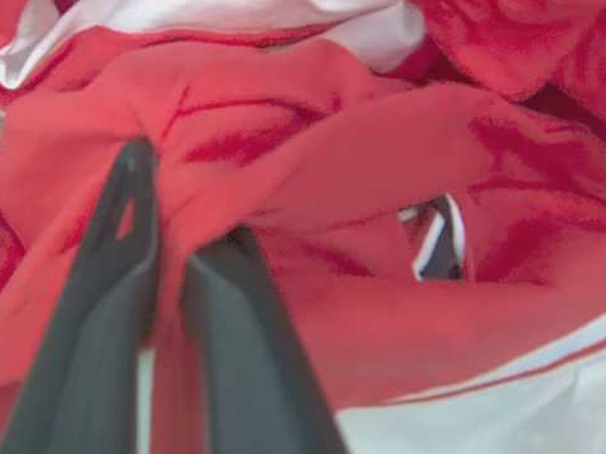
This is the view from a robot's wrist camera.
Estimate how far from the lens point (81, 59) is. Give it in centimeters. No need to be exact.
14cm
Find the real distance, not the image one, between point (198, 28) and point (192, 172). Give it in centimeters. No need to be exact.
6cm
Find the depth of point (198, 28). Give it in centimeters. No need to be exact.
14cm
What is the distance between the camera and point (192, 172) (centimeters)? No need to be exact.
9cm
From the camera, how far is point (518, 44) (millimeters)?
136mm
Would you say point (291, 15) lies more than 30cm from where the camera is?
nope
